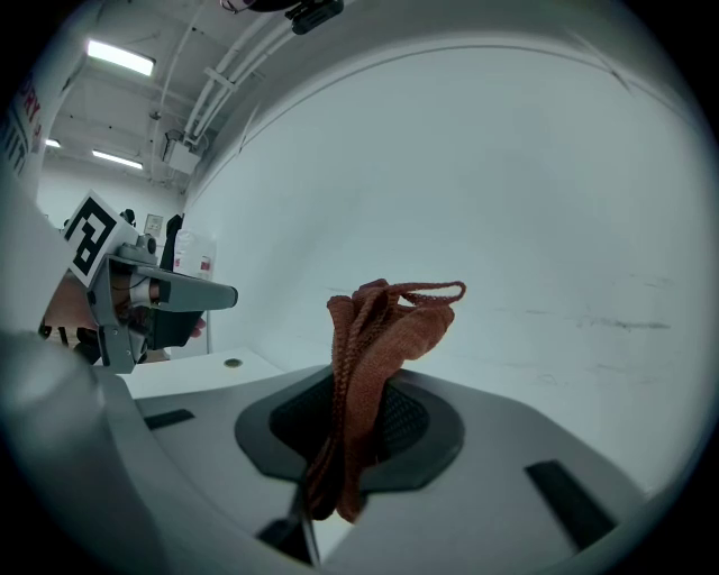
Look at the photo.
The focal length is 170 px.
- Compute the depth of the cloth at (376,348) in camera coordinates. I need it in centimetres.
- Approx. 8.4cm
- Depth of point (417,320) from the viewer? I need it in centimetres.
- Approx. 9.3cm
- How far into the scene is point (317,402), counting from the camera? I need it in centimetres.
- Approx. 7.4cm
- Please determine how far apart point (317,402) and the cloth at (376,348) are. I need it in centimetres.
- Approx. 4.1cm
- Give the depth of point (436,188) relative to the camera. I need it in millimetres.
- Approx. 368mm
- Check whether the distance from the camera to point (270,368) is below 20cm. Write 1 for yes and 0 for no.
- 0
